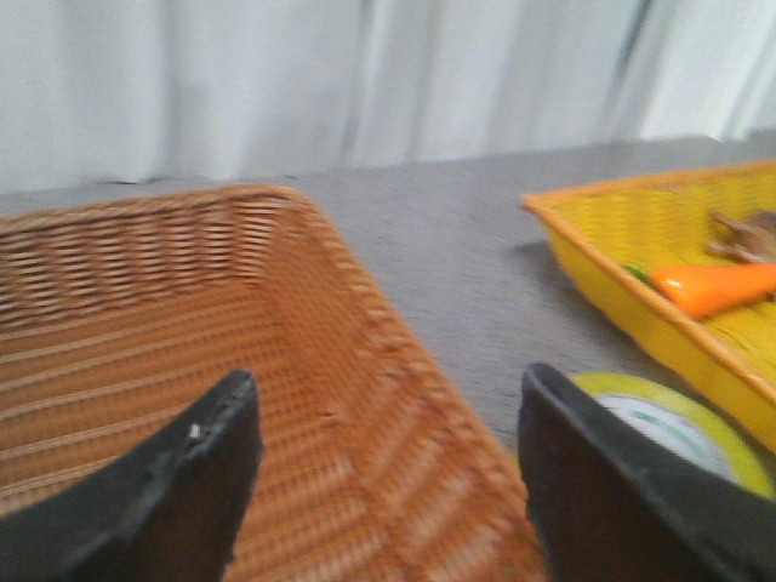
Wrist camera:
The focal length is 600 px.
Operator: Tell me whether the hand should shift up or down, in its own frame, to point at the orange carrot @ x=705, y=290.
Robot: Down.
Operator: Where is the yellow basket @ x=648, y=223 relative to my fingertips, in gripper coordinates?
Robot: 8.6 inches to the right, 2.7 inches down, 14.7 inches forward.
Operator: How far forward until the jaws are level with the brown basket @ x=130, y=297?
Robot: 9.9 inches.
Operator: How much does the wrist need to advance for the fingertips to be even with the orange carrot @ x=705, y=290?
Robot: 11.2 inches.
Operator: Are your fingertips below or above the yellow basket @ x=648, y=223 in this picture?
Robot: Below.
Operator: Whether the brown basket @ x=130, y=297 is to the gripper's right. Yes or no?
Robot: No.
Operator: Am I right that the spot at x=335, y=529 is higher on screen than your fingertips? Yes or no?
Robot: No.
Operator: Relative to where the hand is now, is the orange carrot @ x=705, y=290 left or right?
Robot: Right.
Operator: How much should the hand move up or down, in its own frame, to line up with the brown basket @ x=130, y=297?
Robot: 3.1 inches down.
